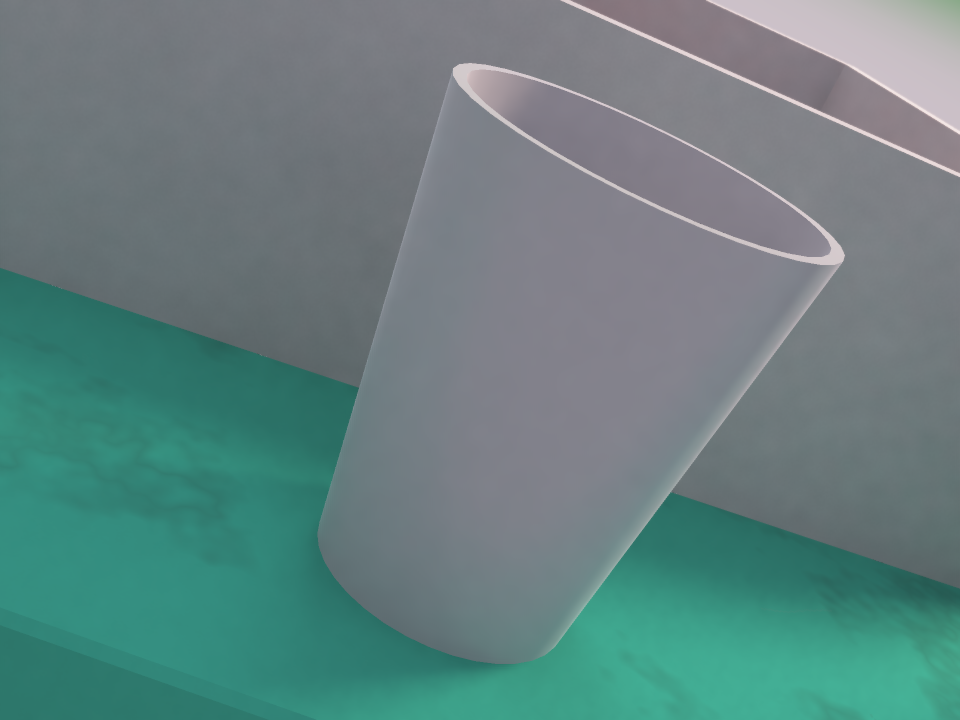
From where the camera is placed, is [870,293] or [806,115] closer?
[806,115]

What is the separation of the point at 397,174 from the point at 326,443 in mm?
74

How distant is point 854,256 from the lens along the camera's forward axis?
387mm

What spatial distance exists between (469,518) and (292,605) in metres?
0.041

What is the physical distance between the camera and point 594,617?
0.324 metres

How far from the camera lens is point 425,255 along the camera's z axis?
26.4 cm

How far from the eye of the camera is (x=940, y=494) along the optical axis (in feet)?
1.403

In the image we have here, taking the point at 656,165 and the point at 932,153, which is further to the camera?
the point at 932,153

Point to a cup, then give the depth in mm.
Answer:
[550, 360], 250 mm

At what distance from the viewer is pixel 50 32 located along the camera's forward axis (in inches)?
13.05

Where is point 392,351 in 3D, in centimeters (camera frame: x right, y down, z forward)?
(-1.8, -0.2, 27.3)

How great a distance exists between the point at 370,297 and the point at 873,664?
169mm

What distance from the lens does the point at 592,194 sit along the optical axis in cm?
23.6

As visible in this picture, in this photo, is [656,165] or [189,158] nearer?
[656,165]

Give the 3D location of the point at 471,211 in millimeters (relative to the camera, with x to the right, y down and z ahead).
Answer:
(-2, -28, 252)

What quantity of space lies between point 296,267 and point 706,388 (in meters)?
0.145

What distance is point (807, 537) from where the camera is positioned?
42.8 centimetres

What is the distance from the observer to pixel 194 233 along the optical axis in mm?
358
